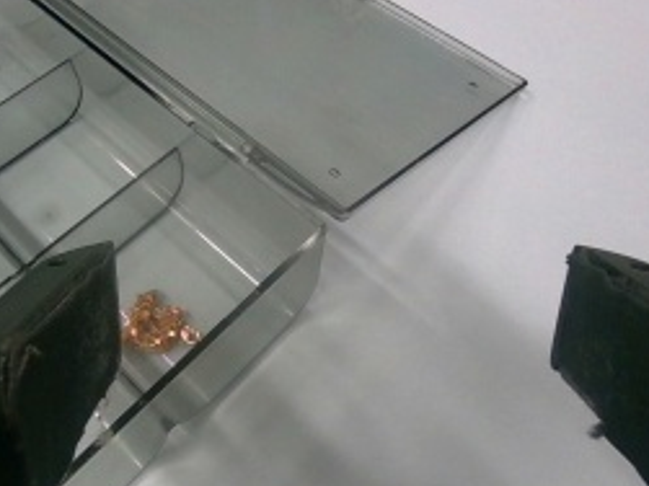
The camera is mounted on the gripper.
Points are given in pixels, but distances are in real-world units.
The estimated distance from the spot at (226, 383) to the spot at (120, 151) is 10cm.
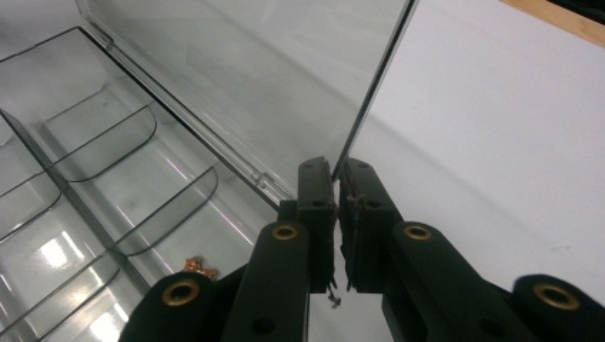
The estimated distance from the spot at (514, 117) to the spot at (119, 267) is 26cm.
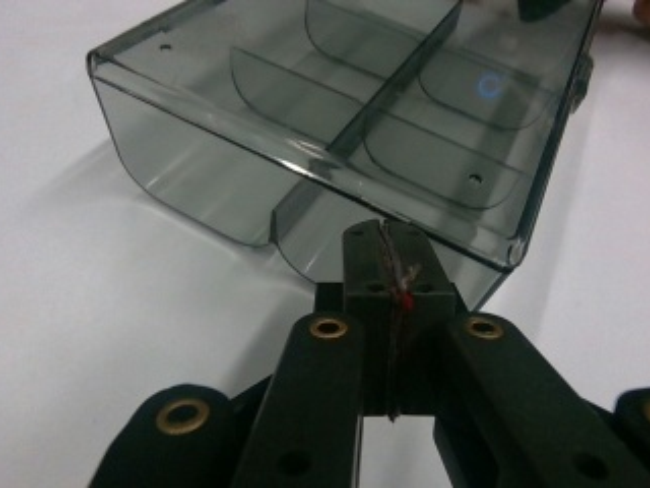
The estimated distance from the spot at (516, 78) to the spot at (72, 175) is 21cm.
